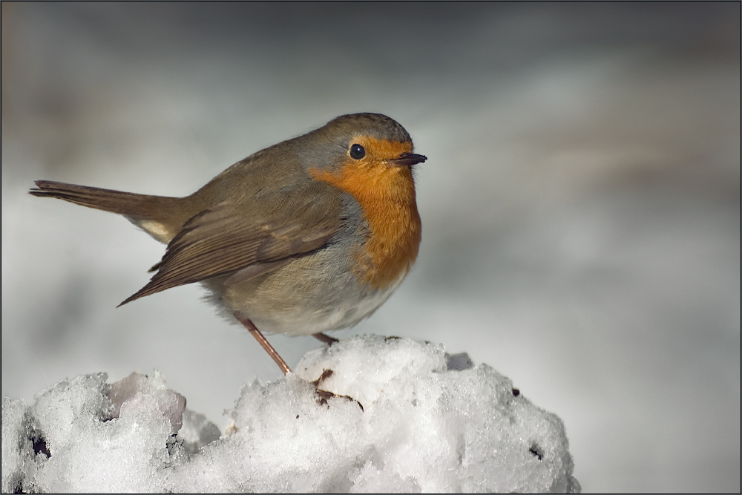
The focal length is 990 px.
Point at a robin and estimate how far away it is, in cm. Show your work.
Location: (288, 229)
Endpoints: (33, 194), (418, 214)
Span in pixels = √((418 - 33)² + (214 - 194)²) = 386 px
Real span ≈ 12.8 cm
Distance = focal length × real span / span in pixels = 990 × 12.8 / 386 = 32.8 cm
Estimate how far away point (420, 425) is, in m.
0.266
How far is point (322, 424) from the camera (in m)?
0.273
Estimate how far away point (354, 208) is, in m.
0.328
